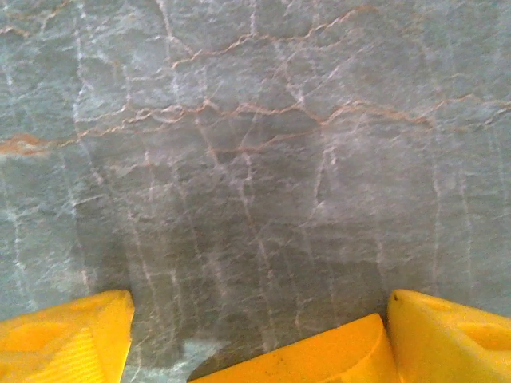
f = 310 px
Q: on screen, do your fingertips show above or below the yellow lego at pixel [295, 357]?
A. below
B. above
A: B
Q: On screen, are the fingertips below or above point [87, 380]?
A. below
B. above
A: B
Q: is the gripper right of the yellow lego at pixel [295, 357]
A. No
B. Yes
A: A
